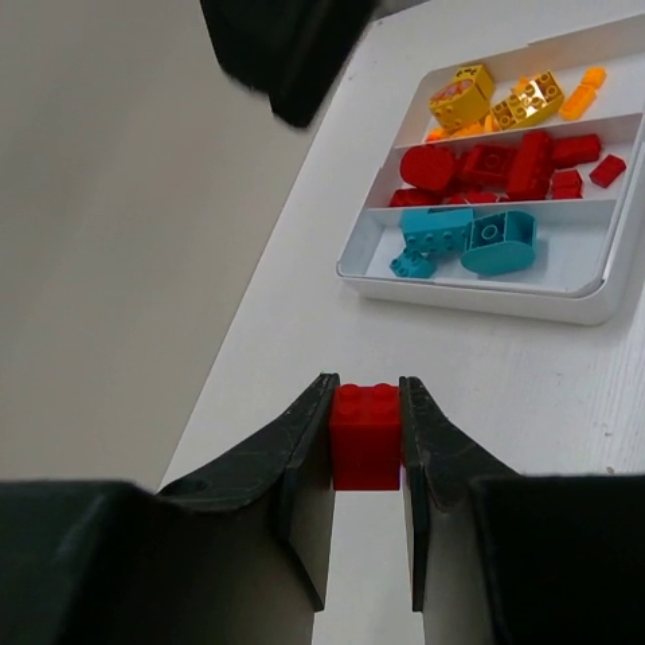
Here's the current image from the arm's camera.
- sideways alignment to the white tray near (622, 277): Right: 179 millimetres
- gripper advance to level with the white tray: 190 millimetres
- the small red lego distance to camera: 119 millimetres
